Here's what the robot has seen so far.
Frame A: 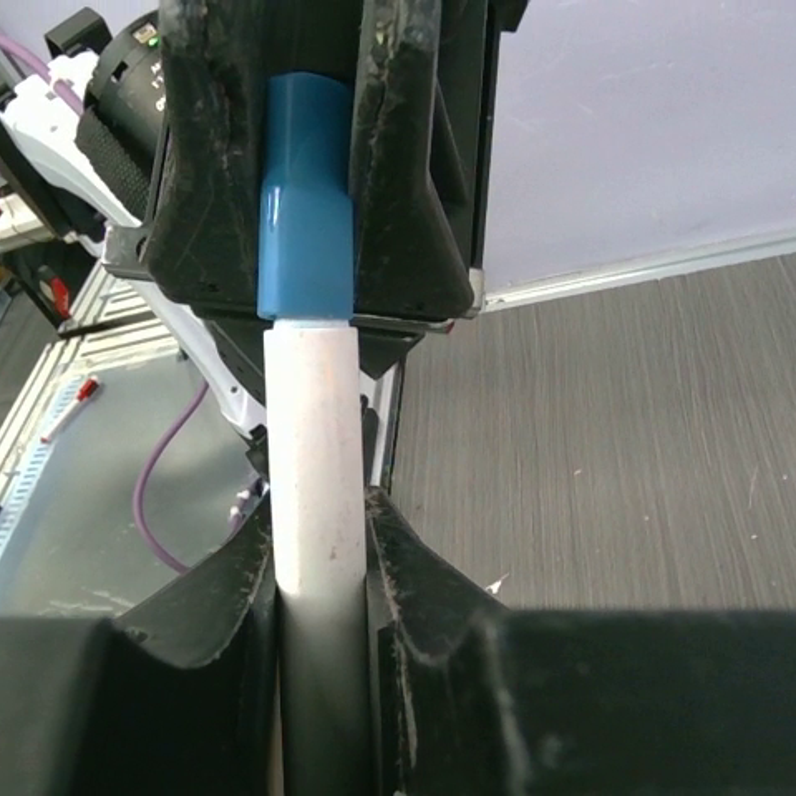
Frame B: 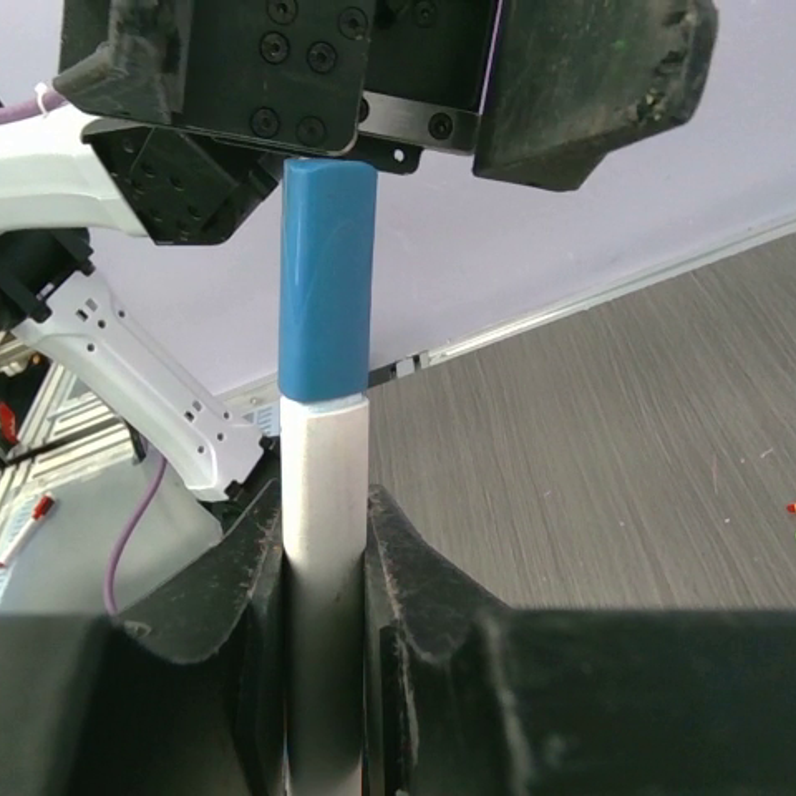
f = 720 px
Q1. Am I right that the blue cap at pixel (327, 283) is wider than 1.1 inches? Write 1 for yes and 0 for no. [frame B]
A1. 0

